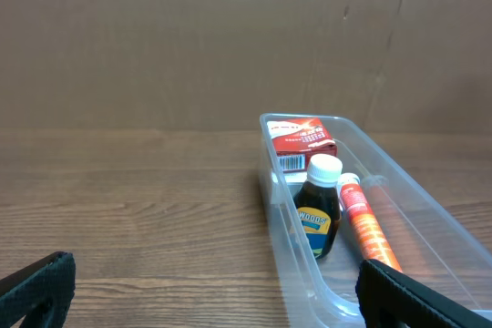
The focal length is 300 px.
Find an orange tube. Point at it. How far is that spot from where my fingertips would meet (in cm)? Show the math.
Where the fingertips would meet: at (212, 269), depth ≈ 9.5 cm
Orange tube: at (371, 238), depth ≈ 30.4 cm
Forward = object depth - fingertip depth = 30.4 - 9.5 = 20.9 cm
Right of the fingertips ≈ 16.2 cm
Down from the fingertips ≈ 4.2 cm
Distance = √(forward² + right² + down²) = √(20.9² + 16.2² + 4.2²) = 26.8 cm
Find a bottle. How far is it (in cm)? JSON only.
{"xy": [316, 201], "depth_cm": 28.5}
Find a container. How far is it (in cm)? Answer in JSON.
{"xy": [470, 271], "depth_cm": 20.9}
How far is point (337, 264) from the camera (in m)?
0.316
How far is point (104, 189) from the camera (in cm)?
41.8
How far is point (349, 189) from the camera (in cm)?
35.4
